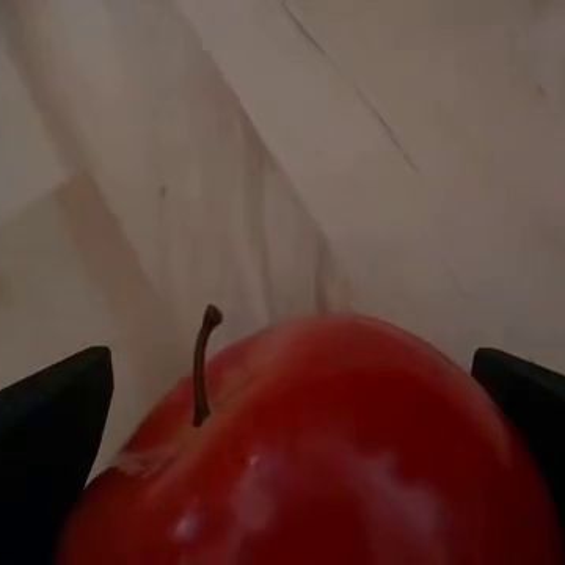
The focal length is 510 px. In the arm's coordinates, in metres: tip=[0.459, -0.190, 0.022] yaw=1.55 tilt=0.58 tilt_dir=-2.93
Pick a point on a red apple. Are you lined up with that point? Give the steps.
Red apple: pixel (300, 457)
Where the gripper would land: (303, 375)
Gap right in the picture ≈ 0.002 m
Gap up in the picture ≈ -0.012 m
Picture right, in the arm's axes = (cos(yaw), sin(yaw)) = (cos(1.55), sin(1.55)) = (0.021, 1.000)
Picture up, in the arm's axes = (-sin(yaw), cos(yaw)) = (-1.000, 0.021)
Move = gap right · picture right + gap up · picture up = 0.002 · (0.021, 1.000) + (-0.012) · (-1.000, 0.021) = (0.012, 0.002) m
New position = tip + move = (0.459, -0.190) + (0.012, 0.002) = (0.471, -0.188) m
Distance to move = √(0.012² + 0.002²) = 0.012 m
Lined up (within 0.02 m)? 0.012 < 0.02, so yes
